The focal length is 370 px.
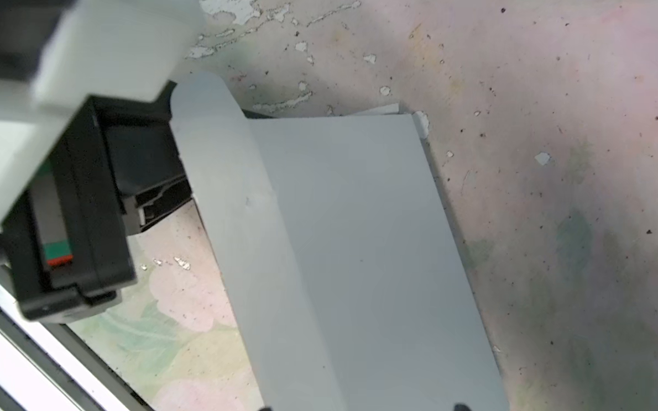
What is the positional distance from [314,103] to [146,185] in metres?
0.156

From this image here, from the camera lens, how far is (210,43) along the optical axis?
25.8 cm

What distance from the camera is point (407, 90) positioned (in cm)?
26.7

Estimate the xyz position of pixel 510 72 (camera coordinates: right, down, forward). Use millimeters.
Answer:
(139, -94, 275)

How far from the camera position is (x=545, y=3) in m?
0.280

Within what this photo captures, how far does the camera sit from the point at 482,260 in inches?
10.47

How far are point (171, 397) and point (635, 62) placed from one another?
415 millimetres

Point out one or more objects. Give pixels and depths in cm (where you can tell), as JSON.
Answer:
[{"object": "box", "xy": [363, 240]}, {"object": "bench", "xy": [651, 124], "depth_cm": 28.3}]

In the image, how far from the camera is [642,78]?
0.933 feet

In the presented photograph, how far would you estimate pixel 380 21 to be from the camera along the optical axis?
0.268 m

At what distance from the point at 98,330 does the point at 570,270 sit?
1.082ft

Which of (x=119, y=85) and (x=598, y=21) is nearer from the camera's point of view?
(x=119, y=85)

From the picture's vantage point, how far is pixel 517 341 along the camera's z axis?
26.5cm

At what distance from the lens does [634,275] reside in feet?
0.904

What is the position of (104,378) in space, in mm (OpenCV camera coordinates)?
(-140, 102, 245)

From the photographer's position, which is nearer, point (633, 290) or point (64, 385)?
point (64, 385)

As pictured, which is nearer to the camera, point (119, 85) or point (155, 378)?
point (119, 85)

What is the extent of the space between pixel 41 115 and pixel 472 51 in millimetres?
271
